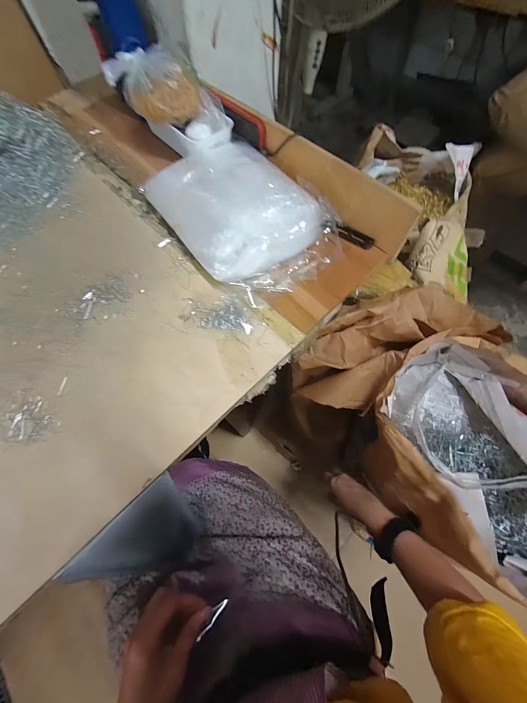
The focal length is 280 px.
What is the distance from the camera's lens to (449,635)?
262 mm

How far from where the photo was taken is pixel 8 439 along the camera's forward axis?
0.339m

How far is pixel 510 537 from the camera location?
1.377ft

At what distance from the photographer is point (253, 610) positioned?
0.349m

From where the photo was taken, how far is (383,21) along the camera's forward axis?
1567mm

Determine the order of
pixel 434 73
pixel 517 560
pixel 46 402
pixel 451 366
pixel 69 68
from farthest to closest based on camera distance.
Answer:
pixel 434 73, pixel 69 68, pixel 451 366, pixel 517 560, pixel 46 402

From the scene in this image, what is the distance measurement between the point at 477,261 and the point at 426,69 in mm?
1164

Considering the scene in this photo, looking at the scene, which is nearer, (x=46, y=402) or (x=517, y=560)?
(x=46, y=402)

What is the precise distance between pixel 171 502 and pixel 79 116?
0.768m

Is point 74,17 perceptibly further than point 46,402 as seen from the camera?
Yes

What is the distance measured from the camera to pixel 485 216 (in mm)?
1580

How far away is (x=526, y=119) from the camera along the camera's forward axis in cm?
115.4

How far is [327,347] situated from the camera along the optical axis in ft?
1.482

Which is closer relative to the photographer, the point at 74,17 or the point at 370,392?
the point at 370,392

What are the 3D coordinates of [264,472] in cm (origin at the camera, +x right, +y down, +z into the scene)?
(0.4, 43.8, 101.2)

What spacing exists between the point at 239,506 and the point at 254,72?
2.785 ft

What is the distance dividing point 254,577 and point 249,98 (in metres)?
0.890

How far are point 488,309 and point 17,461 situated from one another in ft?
5.678

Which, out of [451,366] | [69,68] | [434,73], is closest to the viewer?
[451,366]

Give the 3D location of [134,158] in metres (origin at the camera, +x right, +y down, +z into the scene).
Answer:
(-0.246, -0.368, 0.536)

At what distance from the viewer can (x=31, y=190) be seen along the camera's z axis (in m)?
0.492

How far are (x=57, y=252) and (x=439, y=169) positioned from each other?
37.24 inches

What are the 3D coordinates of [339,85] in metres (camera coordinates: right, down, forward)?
(0.487, -1.713, 1.807)
